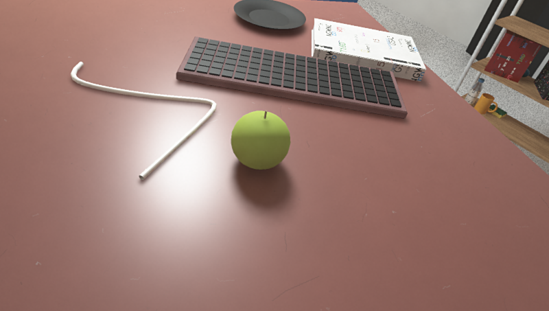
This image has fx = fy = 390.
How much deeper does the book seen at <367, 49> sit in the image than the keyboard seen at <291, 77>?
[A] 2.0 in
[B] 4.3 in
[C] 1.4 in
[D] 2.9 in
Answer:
B
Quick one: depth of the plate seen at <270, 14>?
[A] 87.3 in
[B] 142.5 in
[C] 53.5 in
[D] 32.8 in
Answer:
D
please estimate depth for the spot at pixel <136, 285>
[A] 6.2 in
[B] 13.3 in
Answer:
B
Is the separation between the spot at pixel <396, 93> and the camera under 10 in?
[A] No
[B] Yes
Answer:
A
